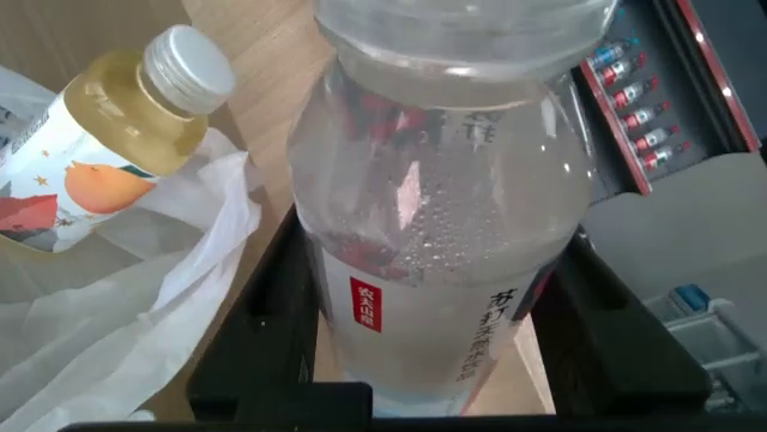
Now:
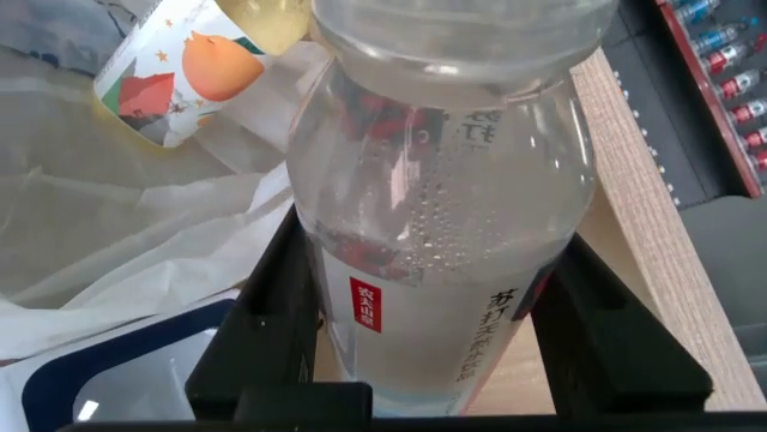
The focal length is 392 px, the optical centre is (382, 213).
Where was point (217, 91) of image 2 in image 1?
[107, 206]
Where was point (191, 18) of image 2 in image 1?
[69, 150]
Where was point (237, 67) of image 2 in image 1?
[126, 189]
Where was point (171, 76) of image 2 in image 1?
[54, 197]
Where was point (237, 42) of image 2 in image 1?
[124, 169]
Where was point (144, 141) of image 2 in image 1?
[29, 250]
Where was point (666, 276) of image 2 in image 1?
[523, 372]
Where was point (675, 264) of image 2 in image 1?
[529, 362]
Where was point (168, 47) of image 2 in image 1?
[47, 173]
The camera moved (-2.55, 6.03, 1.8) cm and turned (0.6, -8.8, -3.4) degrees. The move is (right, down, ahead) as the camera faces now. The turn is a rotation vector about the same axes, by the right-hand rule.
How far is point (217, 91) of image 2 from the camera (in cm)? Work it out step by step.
In image 1: (107, 206)
Lens distortion: small
Without the rotation = (107, 206) rotated by (-0.6, 8.8, 3.4) degrees = (189, 197)
Shift in y = 197 - 91 = 106 px
Pixels from centre = 197 - 213 = -16 px
Depth = (focal length * move down - pixels from centre * move ahead) / shift = (392 * 6.03 - (-16) * 1.8) / 106 = (2363.76 - (-28.8)) / 106 = 2392.56 / 106 = 22.6 cm
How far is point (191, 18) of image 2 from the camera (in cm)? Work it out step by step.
In image 1: (69, 150)
Lens distortion: small
Without the rotation = (69, 150) rotated by (-0.6, 8.8, 3.4) degrees = (161, 145)
Shift in y = 145 - 18 = 127 px
Pixels from centre = 145 - 213 = -68 px
Depth = (focal length * move down - pixels from centre * move ahead) / shift = (392 * 6.03 - (-68) * 1.8) / 127 = (2363.76 - (-122.4)) / 127 = 2486.16 / 127 = 19.6 cm
